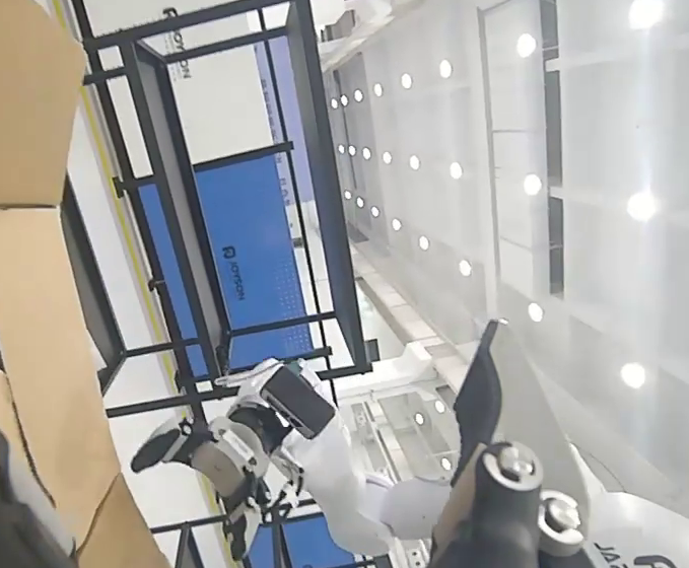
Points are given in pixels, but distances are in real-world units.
Between the spot at pixel <661, 322> and the spot at pixel <564, 225>, the distance is 4.0 ft.
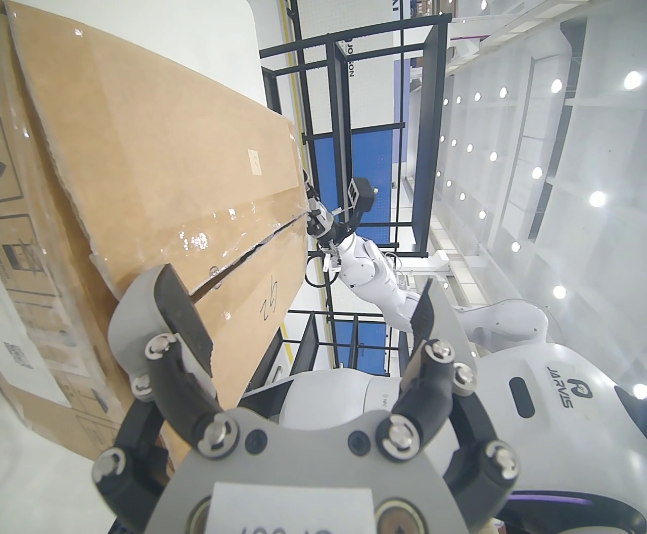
Between the spot at pixel <438, 225> and the spot at pixel <259, 16>, the distance is 17.5 ft.
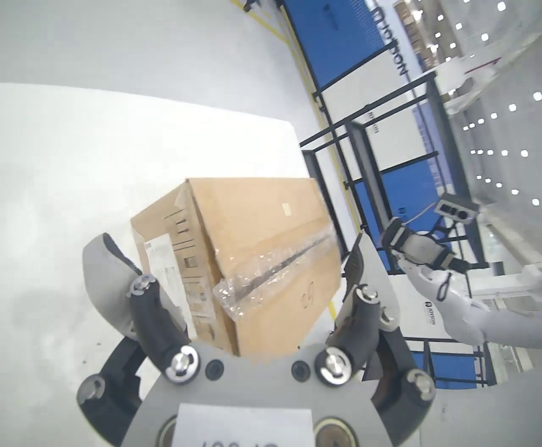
Between the spot at pixel <133, 78> and the spot at pixel <196, 73>, the distance is 1.6 ft.
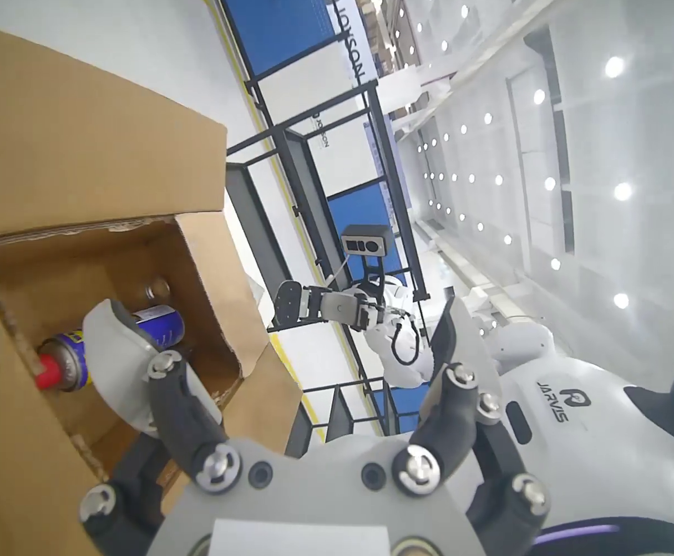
Between the spot at pixel <453, 378> and the spot at pixel <341, 106>, the distance is 10.5 ft.
